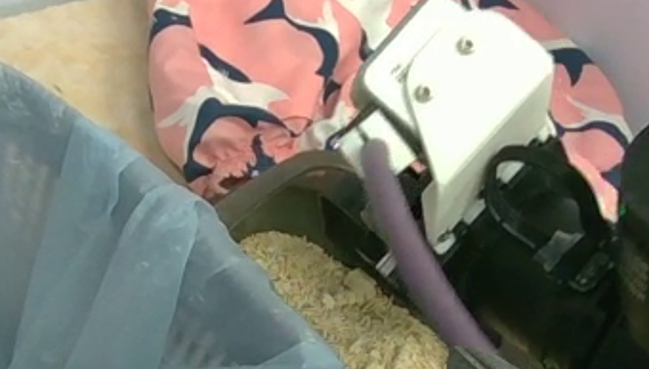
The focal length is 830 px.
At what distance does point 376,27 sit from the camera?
703mm

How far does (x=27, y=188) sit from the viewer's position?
9.06 inches

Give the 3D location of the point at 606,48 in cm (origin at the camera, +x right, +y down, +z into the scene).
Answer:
(27.7, -13.3, 88.8)

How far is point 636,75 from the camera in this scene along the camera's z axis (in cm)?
87.2

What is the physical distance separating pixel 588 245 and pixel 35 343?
187 mm

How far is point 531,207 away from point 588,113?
553 mm

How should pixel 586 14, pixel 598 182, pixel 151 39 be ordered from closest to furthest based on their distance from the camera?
pixel 151 39, pixel 598 182, pixel 586 14

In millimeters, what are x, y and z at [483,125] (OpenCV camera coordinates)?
(47, -17, 260)

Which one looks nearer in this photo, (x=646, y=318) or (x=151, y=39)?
(x=646, y=318)

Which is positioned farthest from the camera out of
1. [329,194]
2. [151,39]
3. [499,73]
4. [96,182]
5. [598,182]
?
[598,182]

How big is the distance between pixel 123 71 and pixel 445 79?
0.466m

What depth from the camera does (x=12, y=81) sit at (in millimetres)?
222

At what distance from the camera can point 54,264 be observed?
22.6 cm

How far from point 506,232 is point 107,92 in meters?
0.433

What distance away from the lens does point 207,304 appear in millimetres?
207

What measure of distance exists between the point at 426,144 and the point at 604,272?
0.258 feet

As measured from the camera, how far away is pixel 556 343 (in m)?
0.288

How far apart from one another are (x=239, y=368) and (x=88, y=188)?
0.065 meters

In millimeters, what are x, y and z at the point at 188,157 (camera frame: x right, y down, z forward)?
(-95, -18, 562)

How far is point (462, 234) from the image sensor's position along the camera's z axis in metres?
0.301

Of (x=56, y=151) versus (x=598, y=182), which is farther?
(x=598, y=182)

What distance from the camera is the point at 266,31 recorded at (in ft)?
2.105

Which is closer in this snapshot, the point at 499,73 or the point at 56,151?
the point at 56,151
